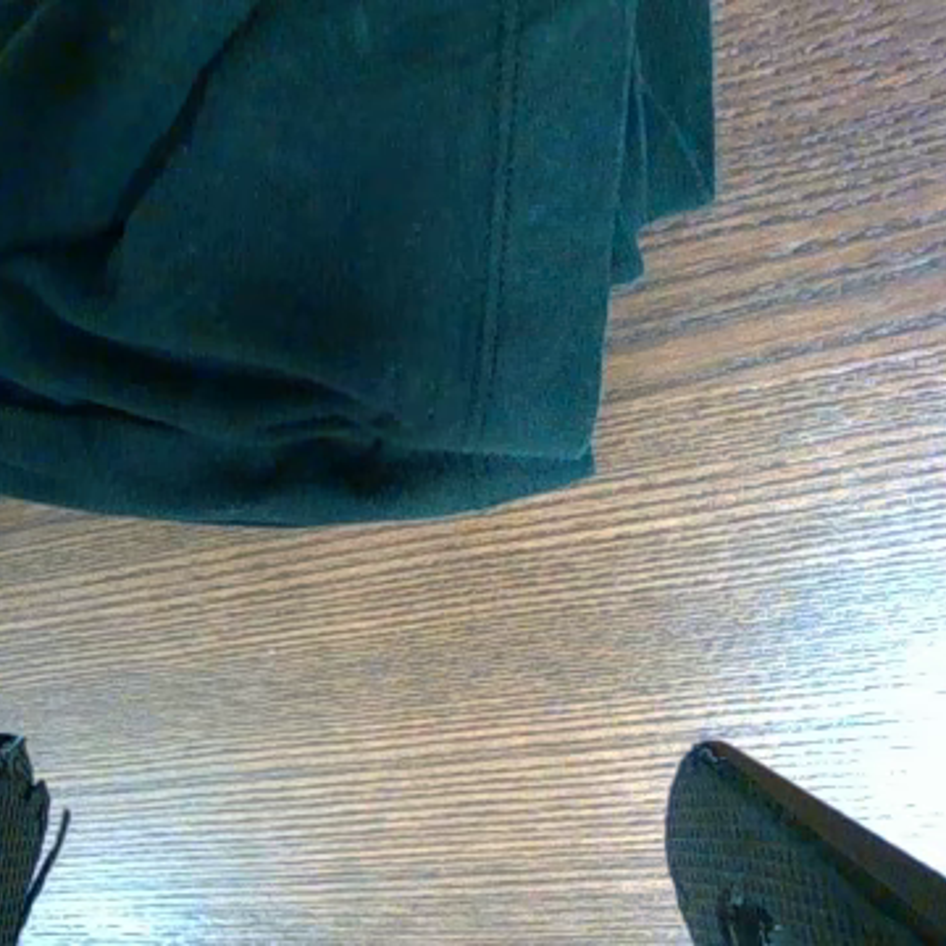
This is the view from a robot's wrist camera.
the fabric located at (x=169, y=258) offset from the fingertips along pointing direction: 113 mm
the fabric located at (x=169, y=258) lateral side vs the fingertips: left
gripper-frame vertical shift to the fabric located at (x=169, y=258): up 37 mm
